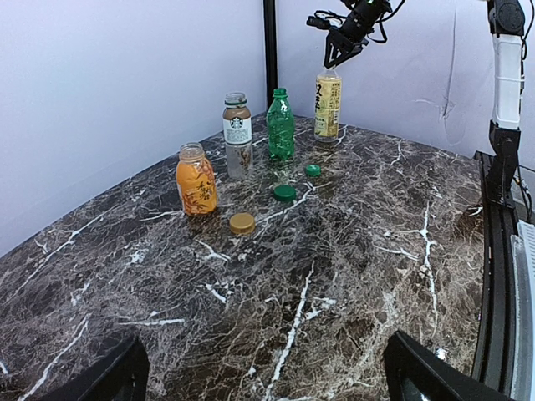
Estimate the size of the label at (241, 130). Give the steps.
True span ≈ 5.1 cm
Opposite edges: (224, 130), (252, 130)
Span in pixels = 252 - 224 = 28 px
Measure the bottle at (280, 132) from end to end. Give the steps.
True span ≈ 15.8 cm
Opposite edges: (277, 88), (283, 159)
Span in pixels = √((283 - 277)² + (159 - 88)²) = 71 px
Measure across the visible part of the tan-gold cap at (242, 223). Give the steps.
True span ≈ 3.7 cm
Opposite edges: (230, 223), (254, 223)
Span in pixels = 254 - 230 = 24 px
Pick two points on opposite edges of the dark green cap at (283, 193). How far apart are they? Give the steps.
True span ≈ 4.0 cm
Opposite edges: (273, 193), (296, 193)
Span in pixels = 296 - 273 = 23 px
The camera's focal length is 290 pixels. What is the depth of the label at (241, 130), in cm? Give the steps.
Distance = focal length · true span / span in pixels = 290 · 5.1 / 28 = 52.8 cm
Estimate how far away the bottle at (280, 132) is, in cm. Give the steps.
Distance = focal length · true span / span in pixels = 290 · 15.8 / 71 = 64.5 cm
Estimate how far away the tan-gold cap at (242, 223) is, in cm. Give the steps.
Distance = focal length · true span / span in pixels = 290 · 3.7 / 24 = 44.7 cm
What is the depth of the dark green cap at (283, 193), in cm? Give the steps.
Distance = focal length · true span / span in pixels = 290 · 4.0 / 23 = 50.4 cm
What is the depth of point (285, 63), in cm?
94.1
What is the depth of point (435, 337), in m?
0.259
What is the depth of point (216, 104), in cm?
81.9
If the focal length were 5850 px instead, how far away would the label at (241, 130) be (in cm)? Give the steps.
Distance = focal length · true span / span in pixels = 5850 · 5.1 / 28 = 1065.5 cm
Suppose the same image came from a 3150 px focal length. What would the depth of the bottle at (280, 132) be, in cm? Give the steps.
Distance = focal length · true span / span in pixels = 3150 · 15.8 / 71 = 701.0 cm
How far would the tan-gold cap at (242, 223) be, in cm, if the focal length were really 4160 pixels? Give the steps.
Distance = focal length · true span / span in pixels = 4160 · 3.7 / 24 = 641.3 cm
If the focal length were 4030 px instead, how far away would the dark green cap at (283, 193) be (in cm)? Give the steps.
Distance = focal length · true span / span in pixels = 4030 · 4.0 / 23 = 700.9 cm
